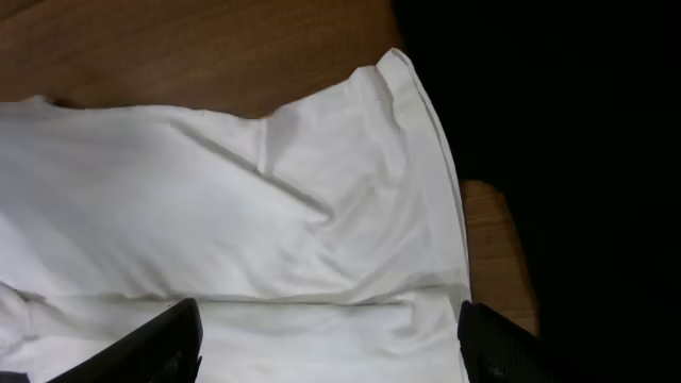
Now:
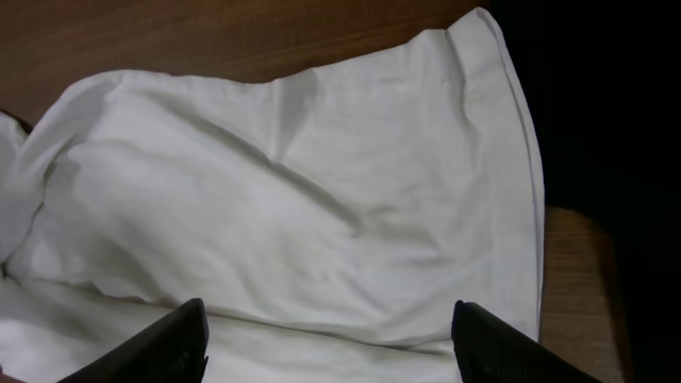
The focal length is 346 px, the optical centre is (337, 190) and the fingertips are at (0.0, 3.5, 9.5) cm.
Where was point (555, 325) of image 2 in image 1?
[480, 270]
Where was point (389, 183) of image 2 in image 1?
[350, 180]
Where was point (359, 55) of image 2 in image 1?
[316, 90]
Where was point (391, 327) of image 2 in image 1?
[359, 290]
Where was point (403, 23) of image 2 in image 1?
[346, 62]
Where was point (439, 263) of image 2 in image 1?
[390, 234]
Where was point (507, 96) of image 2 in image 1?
[419, 104]
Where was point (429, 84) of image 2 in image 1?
[367, 104]
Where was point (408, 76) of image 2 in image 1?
[352, 101]
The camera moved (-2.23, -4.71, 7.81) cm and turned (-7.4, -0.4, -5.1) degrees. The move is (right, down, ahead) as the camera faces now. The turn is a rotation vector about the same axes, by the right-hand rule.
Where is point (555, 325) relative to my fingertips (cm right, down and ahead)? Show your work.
In image 1: (480, 270)
Lens distortion: small
Without the rotation = (480, 270) rotated by (7.4, 0.4, 5.1) degrees = (474, 236)
Parallax in y = 236 − 325 = -89 px
Pixels from centre = 236 − 190 = 46 px
Depth = (focal length × move down − pixels from centre × move ahead) / parallax = (346 × (-4.71) − 46 × 7.81) / (-89) = (-1629.66 − 359.26) / (-89) = -1988.92 / (-89) = 22.3 cm
Right of the camera ≈ 14.2 cm
Down from the camera ≈ 8.8 cm
From the fingertips = (right, down, depth) − fingertips = (14.2, 8.8, 22.3) − (0.0, 3.5, 9.5) = (14.2, 5.3, 12.8) cm
Would the fingertips close on that exact spot? no
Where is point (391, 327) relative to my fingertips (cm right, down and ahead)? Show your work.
In image 1: (359, 290)
Lens distortion: small
Without the rotation = (359, 290) rotated by (7.4, 0.4, 5.1) degrees = (354, 245)
Parallax in y = 245 − 327 = -82 px
Pixels from centre = 245 − 190 = 55 px
Depth = (focal length × move down − pixels from centre × move ahead) / parallax = (346 × (-4.71) − 55 × 7.81) / (-82) = (-1629.66 − 429.55) / (-82) = -2059.21 / (-82) = 25.1 cm
Right of the camera = (x − centre x) × depth / focal length = (391 − 337) × 25.1 / 346 = 3.9 cm
Down from the camera = (y − centre y) × depth / focal length = (327 − 190) × 25.1 / 346 = 9.9 cm
From the fingertips = (right, down, depth) − fingertips = (3.9, 9.9, 25.1) − (0.0, 3.5, 9.5) = (3.9, 6.4, 15.6) cm
Would the fingertips close on that exact spot? no
